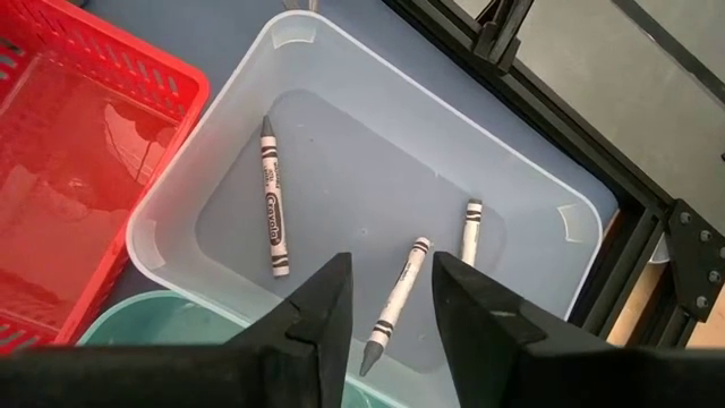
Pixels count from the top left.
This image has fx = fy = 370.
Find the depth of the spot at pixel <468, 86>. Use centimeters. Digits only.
23.7
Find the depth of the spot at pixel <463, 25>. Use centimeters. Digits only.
22.0
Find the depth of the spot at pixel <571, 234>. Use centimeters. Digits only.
18.9
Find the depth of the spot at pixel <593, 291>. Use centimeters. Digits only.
23.1
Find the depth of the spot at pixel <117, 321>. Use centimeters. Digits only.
14.9
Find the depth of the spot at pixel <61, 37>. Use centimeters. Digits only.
16.5
